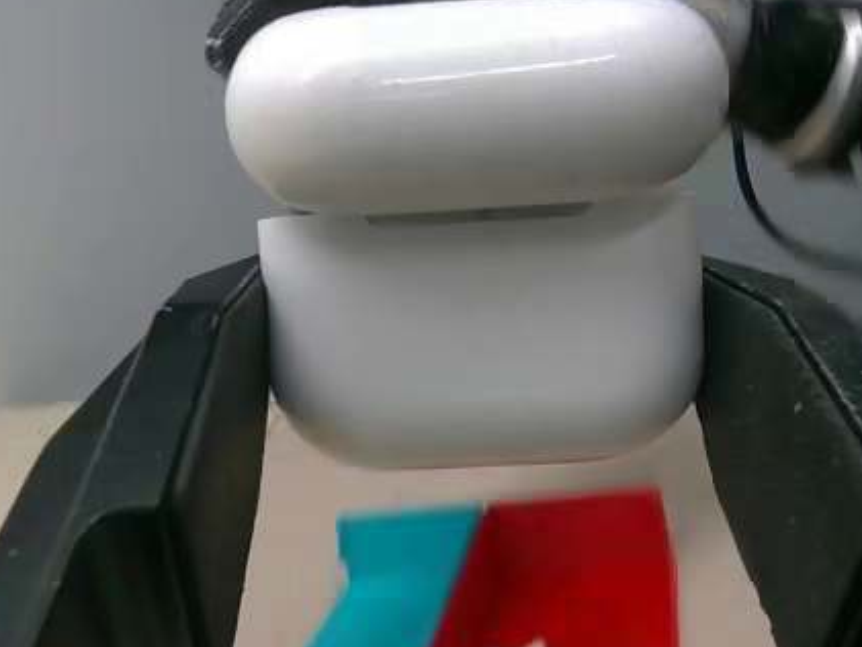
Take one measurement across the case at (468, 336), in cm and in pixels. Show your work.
Physical size ≈ 4.8 cm
Opposite edges: (271, 349), (700, 321)
Size in pixels = √((700 - 271)² + (349 - 321)²) = 430 px
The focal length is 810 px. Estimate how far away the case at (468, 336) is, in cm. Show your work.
Distance = focal length · physical size / size in pixels = 810 · 4.8 / 430 = 9.0 cm
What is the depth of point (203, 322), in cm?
8.0
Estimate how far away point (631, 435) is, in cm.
8.8
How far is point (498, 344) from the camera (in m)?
0.09
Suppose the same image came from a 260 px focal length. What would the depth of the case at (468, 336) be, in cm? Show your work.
Distance = focal length · physical size / size in pixels = 260 · 4.8 / 430 = 2.9 cm
